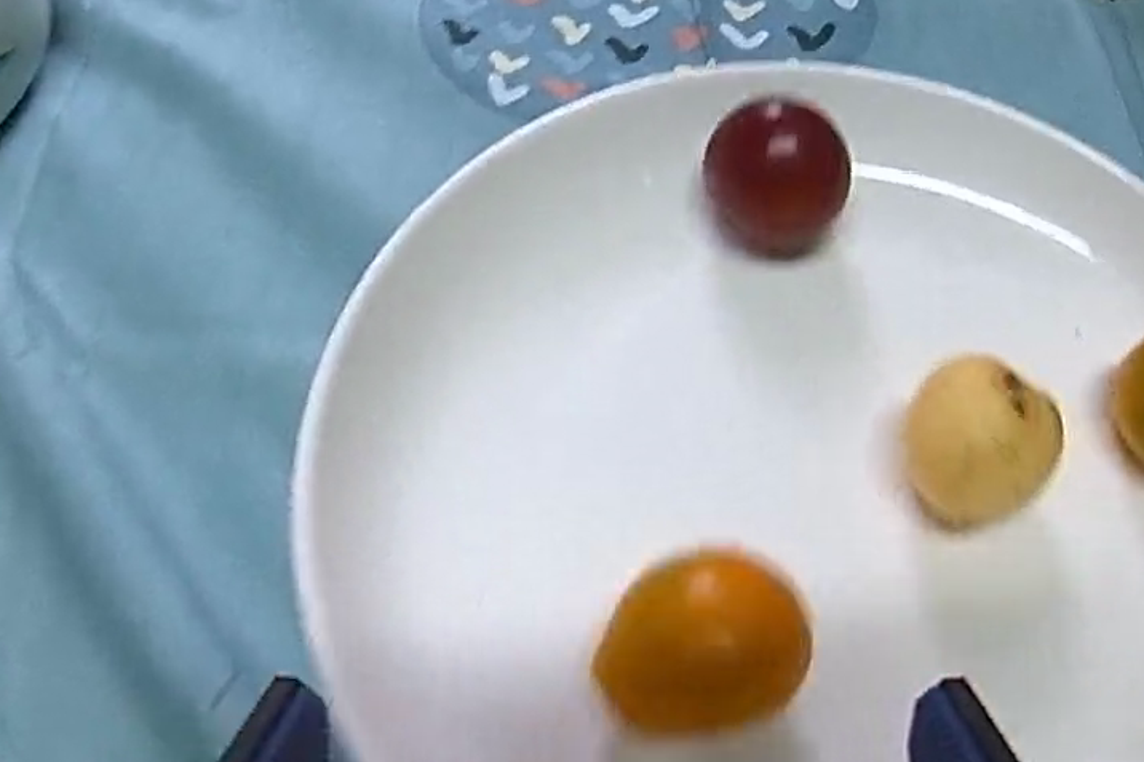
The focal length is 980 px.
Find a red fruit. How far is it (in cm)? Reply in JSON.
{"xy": [777, 174], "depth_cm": 23.7}
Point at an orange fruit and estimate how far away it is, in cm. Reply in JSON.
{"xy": [705, 642], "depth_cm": 17.5}
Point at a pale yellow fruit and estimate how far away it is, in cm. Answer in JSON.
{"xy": [985, 443], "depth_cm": 19.7}
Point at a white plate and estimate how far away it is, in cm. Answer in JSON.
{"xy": [553, 411], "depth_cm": 23.7}
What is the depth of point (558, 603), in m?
0.212
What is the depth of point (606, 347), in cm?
24.7
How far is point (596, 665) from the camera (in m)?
0.186
